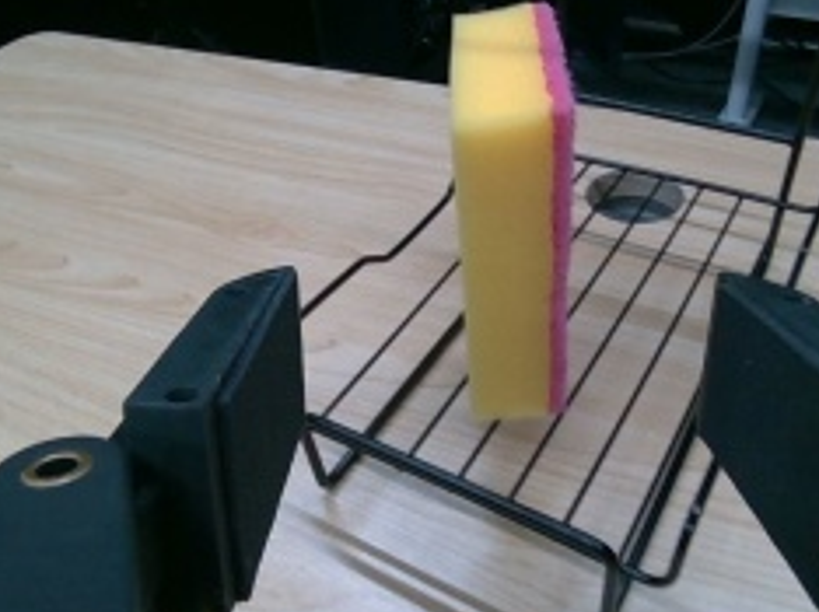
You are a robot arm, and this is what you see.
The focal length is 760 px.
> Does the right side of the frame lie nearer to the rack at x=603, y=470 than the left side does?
Yes
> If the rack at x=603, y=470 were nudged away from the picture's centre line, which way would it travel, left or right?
Right
